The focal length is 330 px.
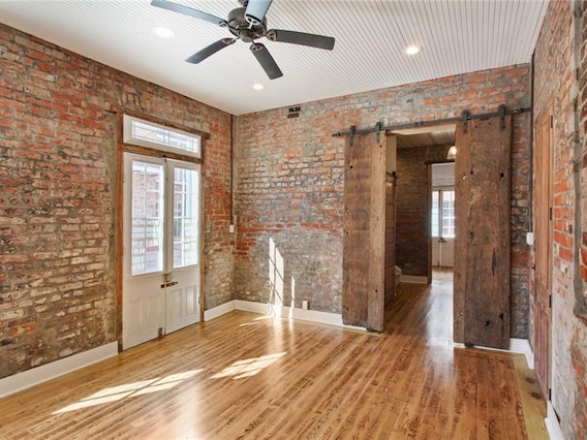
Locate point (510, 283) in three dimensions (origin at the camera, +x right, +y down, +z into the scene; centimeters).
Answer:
(245, 72, 365)

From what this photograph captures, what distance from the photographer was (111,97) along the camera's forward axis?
3844mm

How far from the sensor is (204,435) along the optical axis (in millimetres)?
2378

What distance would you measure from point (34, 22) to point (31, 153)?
1.15 m

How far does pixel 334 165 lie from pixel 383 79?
1305mm

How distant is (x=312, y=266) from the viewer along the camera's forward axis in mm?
4958

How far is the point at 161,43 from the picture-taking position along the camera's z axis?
3.31m

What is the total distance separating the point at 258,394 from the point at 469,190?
315 cm

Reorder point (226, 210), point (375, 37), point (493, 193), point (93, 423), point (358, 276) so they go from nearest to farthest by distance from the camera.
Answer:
point (93, 423) → point (375, 37) → point (493, 193) → point (358, 276) → point (226, 210)

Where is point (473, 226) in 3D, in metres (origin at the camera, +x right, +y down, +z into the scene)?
(2.11, 0.08, 3.78)

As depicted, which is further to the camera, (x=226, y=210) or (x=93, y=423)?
(x=226, y=210)

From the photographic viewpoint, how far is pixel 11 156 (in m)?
3.07

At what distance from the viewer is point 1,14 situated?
9.45 feet

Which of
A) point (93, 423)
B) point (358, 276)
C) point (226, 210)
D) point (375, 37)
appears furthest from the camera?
point (226, 210)

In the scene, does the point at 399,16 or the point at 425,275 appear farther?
the point at 425,275

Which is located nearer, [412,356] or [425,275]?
[412,356]

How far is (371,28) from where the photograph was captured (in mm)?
2982

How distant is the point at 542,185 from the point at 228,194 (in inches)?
168

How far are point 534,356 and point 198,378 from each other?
3307 mm

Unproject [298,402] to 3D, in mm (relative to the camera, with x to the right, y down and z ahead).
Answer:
(43, 1538, 2786)

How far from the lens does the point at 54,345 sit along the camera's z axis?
3340 millimetres

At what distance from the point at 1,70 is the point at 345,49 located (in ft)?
10.4

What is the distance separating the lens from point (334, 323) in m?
4.74
